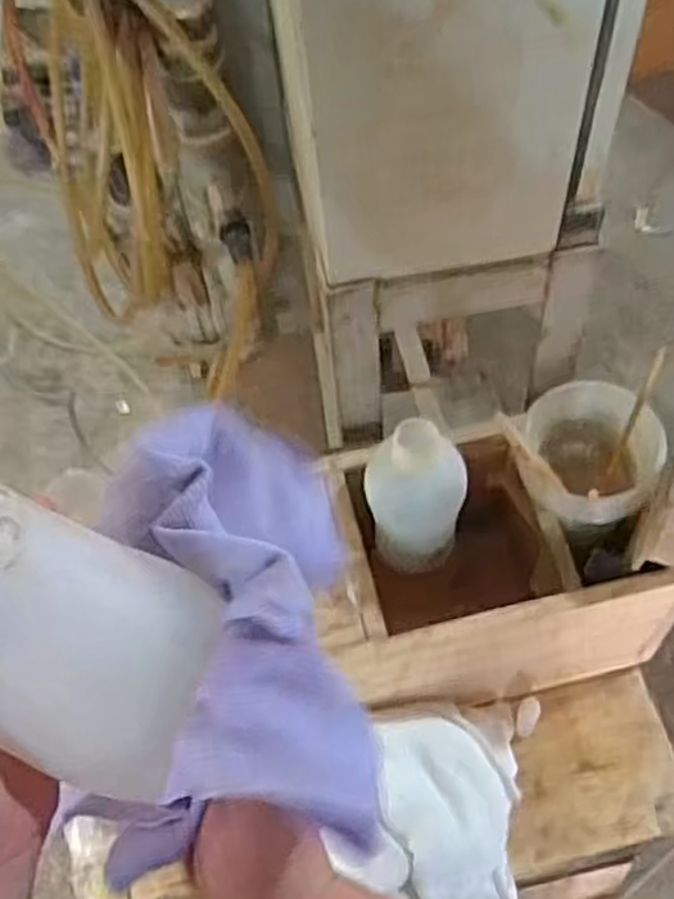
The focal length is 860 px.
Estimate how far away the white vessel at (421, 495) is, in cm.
70.0
